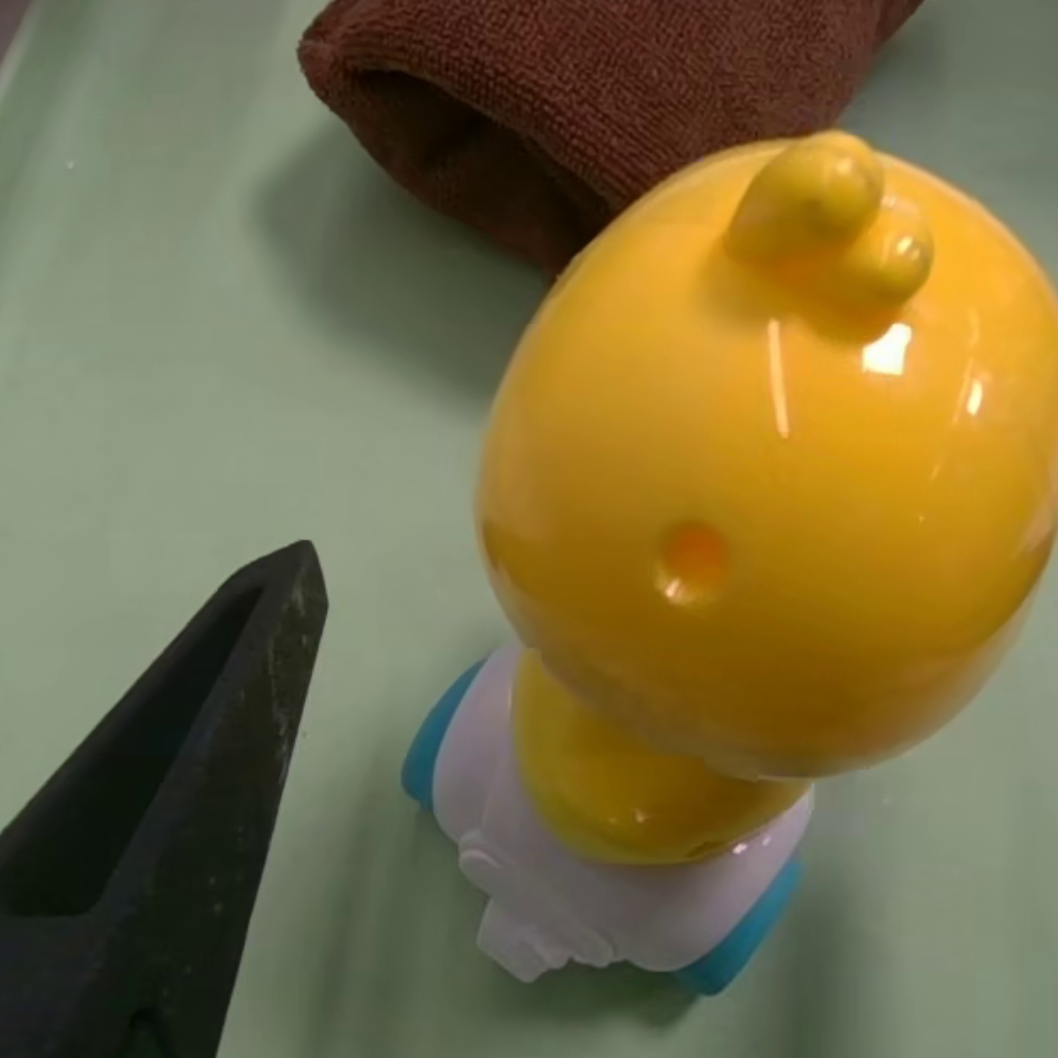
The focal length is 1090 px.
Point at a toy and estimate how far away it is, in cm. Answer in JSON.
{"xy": [778, 488], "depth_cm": 7.4}
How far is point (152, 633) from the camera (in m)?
0.180
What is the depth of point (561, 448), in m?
0.079
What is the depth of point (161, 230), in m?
0.209
